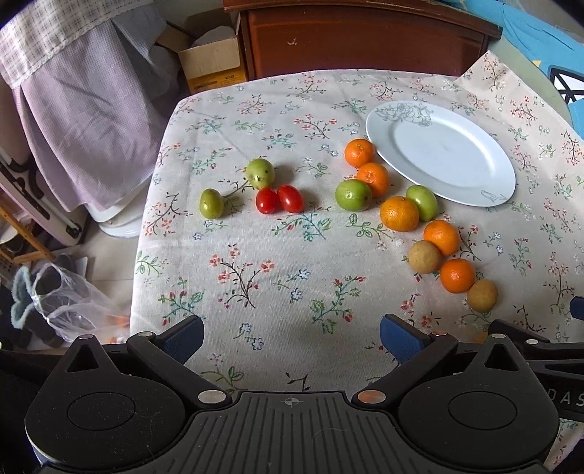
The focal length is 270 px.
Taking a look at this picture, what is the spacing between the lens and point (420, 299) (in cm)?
19.5

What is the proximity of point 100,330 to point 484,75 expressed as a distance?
85.8cm

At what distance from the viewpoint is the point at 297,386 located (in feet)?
0.553

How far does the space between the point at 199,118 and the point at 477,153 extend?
38.7 centimetres

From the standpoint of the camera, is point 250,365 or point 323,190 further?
point 323,190

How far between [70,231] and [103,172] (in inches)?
12.58

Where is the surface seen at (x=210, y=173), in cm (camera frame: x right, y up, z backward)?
(-9.1, 8.7, -28.2)

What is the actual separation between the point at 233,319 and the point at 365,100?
34.9cm

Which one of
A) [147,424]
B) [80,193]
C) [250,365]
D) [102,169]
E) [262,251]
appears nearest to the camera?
[147,424]

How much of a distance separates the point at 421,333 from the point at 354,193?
14.8 centimetres

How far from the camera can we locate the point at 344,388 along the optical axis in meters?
0.165

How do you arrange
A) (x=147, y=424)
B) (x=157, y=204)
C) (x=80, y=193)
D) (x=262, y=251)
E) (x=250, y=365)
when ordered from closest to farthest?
(x=147, y=424)
(x=250, y=365)
(x=262, y=251)
(x=157, y=204)
(x=80, y=193)

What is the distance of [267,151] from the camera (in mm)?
296

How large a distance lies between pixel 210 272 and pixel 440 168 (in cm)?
26.5

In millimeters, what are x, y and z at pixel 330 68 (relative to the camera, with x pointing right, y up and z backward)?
(63, 310, -383)

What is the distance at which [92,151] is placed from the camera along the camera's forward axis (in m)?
0.419

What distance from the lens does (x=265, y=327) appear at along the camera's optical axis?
19.2 centimetres

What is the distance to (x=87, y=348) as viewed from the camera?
7.2 cm

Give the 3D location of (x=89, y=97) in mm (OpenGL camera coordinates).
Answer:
(-383, 291, -340)

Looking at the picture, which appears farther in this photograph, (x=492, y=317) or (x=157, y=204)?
(x=157, y=204)

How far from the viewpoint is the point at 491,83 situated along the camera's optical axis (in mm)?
333

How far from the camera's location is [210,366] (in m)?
0.176

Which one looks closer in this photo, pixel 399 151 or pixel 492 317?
pixel 492 317
